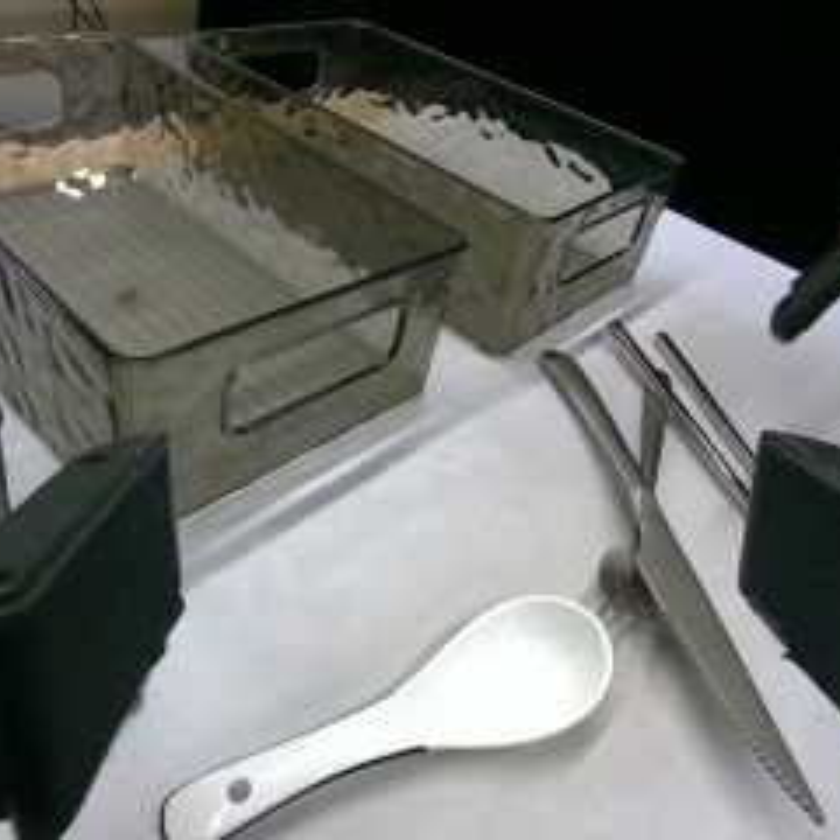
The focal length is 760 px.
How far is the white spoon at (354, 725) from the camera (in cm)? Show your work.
True size ≈ 12.4 cm
Opposite edges: (191, 780), (606, 642)
Size in the image = √((606 - 191)² + (780 - 642)²) = 437 px
Distance = focal length × true size / size in the image = 760 × 12.4 / 437 = 21.6 cm
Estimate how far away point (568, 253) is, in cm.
36.3
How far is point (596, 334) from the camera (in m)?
0.412
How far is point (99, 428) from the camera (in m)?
0.233
